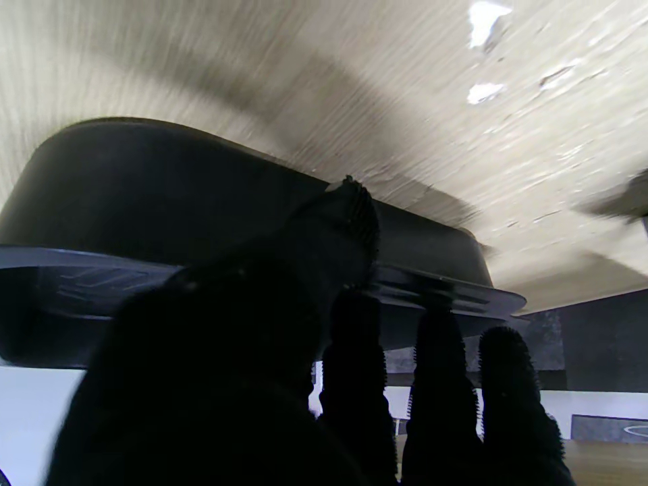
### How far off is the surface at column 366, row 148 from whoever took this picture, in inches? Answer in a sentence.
From the lens, the surface at column 366, row 148 is about 5.8 inches away.

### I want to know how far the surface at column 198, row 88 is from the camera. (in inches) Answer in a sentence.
The camera is separated from the surface at column 198, row 88 by 4.6 inches.

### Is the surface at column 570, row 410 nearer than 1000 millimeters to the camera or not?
yes

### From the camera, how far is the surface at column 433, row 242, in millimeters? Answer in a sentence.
The surface at column 433, row 242 appears at a camera distance of 198 millimeters.

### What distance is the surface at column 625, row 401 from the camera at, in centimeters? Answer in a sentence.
The surface at column 625, row 401 is at a depth of 38.5 centimeters.

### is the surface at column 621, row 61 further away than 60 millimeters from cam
yes

